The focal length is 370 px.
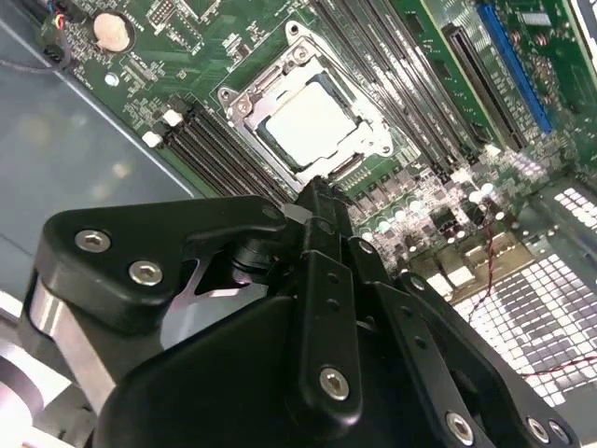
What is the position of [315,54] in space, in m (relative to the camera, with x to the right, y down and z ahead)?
(0.011, -0.097, 0.212)

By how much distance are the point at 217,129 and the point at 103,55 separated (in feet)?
0.26

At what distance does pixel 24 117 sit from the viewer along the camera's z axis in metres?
0.18

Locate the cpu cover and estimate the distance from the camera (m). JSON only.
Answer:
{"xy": [244, 101], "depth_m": 0.226}

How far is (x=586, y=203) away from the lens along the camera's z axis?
22.7 cm

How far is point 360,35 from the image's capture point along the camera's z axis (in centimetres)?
20.8

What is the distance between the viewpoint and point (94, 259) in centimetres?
6.7

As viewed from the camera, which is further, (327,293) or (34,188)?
(34,188)

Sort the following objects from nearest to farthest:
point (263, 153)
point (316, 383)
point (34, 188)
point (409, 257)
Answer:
1. point (316, 383)
2. point (34, 188)
3. point (263, 153)
4. point (409, 257)

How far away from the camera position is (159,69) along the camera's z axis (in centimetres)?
22.2

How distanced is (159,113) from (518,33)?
8.19 inches

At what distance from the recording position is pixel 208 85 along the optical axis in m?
0.23

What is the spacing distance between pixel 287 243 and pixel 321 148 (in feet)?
0.45

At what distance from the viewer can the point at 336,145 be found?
237 millimetres

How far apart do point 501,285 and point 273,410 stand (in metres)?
0.24

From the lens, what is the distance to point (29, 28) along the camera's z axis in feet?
0.71

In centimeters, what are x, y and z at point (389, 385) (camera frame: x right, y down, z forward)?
(1.9, 3.4, 7.6)

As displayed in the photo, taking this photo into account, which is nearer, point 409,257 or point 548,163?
point 548,163
